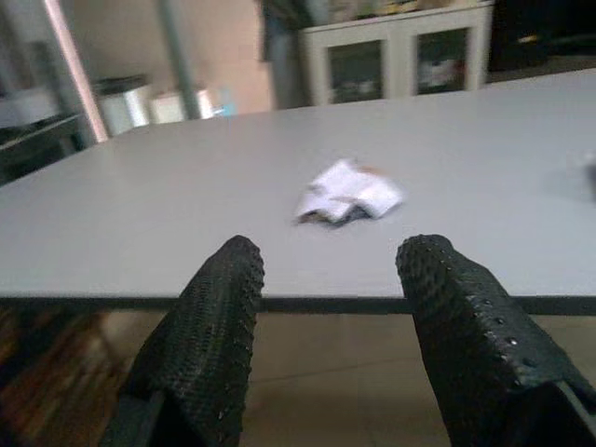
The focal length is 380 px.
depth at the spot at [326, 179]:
14.3 inches
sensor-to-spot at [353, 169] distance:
15.0 inches
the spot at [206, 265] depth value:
3.3 inches
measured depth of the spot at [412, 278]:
3.8 inches
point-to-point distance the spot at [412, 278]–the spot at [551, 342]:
1.4 inches
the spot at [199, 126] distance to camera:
32.4 inches
